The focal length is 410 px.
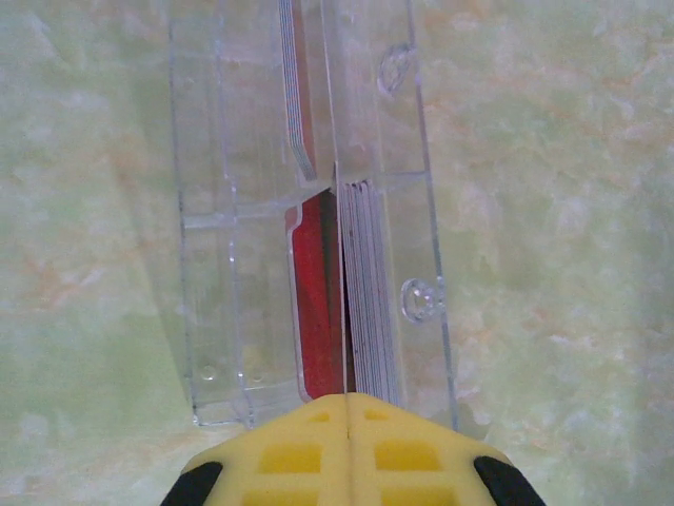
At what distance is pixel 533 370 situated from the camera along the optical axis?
0.272 meters

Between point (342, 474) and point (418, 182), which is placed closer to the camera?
point (342, 474)

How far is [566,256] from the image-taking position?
287mm

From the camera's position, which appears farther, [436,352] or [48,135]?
[436,352]

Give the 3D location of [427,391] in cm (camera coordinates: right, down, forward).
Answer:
(5.4, 8.5, 25.2)

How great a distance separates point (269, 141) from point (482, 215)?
14.6 centimetres

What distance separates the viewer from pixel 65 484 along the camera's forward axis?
0.199 m

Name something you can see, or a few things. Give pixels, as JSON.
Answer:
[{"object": "clear stand", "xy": [243, 212]}, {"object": "red card", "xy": [315, 305]}]

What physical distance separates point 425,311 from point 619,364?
0.514 ft

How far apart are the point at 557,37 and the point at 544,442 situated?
0.290 meters

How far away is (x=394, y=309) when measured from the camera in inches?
9.88

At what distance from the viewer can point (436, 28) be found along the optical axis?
10.92 inches

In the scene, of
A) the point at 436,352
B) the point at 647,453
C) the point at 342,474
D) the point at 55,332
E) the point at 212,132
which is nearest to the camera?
the point at 342,474

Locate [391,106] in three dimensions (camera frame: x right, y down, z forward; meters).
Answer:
(0.033, -0.094, 0.263)

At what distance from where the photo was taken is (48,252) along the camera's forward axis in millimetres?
207

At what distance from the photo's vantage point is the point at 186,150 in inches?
8.99

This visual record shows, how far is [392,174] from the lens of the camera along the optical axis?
10.19 inches

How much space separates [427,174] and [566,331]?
146 mm
